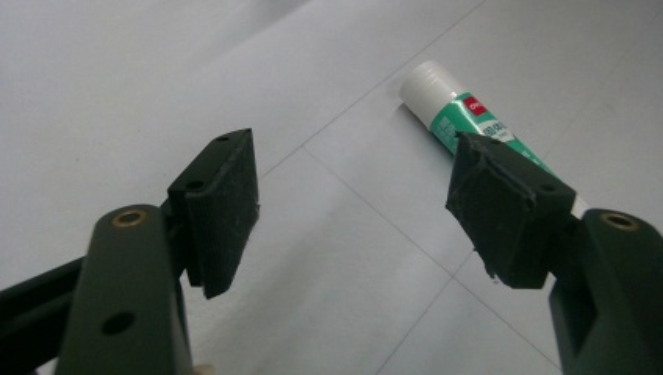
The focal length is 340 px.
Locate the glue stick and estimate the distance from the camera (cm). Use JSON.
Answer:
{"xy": [457, 117], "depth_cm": 15.4}

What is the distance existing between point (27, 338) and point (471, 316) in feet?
0.45

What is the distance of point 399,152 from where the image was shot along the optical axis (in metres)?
0.17

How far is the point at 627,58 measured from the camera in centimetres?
21.1

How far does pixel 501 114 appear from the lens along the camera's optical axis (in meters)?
0.18

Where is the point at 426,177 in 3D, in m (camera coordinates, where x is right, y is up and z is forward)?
(0.046, 0.005, 0.165)

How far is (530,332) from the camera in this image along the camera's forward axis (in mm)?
134

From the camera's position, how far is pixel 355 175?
0.16 m

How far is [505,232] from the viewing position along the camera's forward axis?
0.08m

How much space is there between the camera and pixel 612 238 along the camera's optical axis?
66mm

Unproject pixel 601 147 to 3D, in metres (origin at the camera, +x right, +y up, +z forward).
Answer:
(0.143, 0.021, 0.178)

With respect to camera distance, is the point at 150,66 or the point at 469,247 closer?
the point at 469,247

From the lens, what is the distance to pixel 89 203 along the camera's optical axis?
15.1cm

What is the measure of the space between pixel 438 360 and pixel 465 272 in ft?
0.12

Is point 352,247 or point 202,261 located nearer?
point 202,261

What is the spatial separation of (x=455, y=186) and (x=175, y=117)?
5.62 inches

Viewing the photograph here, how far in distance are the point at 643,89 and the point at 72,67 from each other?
329mm

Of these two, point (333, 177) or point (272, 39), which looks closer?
point (333, 177)
